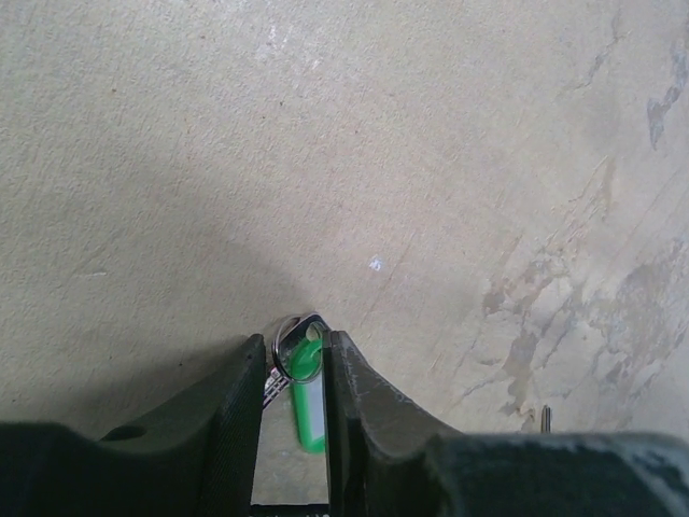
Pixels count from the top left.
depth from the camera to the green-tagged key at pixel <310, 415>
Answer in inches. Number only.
6.5

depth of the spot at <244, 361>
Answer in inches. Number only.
4.5

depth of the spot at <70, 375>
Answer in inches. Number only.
4.6

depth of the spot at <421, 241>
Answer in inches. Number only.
7.3

